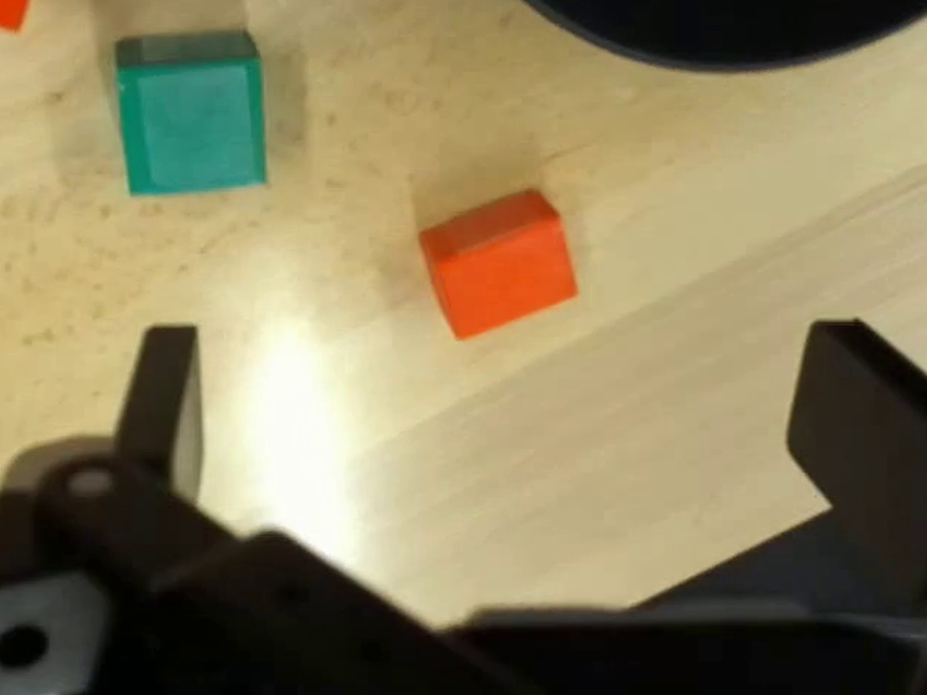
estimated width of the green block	3.3 centimetres.
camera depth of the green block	24.9 centimetres.
